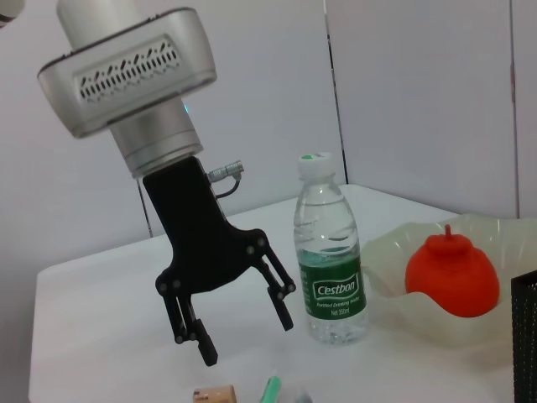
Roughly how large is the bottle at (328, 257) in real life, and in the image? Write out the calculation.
Physical span ≈ 17.9 cm
Edges: (314, 154), (341, 344)
Span in pixels = √((341 - 314)² + (344 - 154)²) = 192 px
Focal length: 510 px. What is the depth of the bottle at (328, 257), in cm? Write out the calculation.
Distance = focal length · physical span / span in pixels = 510 · 17.9 / 192 = 47.5 cm
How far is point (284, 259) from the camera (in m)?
0.704
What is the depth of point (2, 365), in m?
0.847
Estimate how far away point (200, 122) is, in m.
0.896
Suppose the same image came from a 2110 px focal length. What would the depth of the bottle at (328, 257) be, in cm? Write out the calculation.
Distance = focal length · physical span / span in pixels = 2110 · 17.9 / 192 = 196.7 cm
